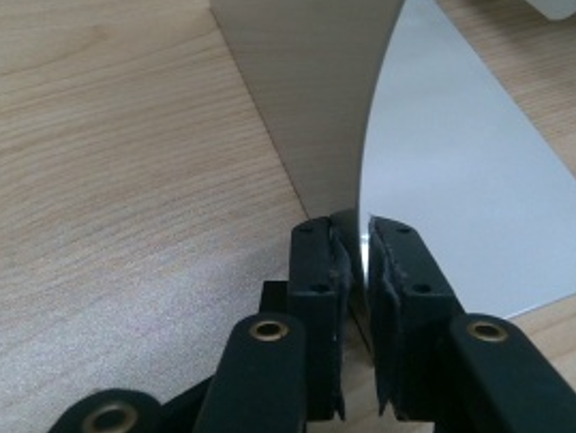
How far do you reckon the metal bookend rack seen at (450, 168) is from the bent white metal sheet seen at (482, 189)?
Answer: 0.4 in
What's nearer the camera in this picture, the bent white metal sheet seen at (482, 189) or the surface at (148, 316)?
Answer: the surface at (148, 316)
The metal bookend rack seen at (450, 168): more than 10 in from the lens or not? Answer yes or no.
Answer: no
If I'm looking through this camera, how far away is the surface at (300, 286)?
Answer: 2.9 in
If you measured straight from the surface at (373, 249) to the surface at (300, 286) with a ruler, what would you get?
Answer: 0.8 in
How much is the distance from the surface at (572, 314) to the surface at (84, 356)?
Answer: 4.6 in
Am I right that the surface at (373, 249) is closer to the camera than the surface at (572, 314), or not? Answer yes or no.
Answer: yes
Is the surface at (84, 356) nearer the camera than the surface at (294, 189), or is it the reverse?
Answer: the surface at (84, 356)
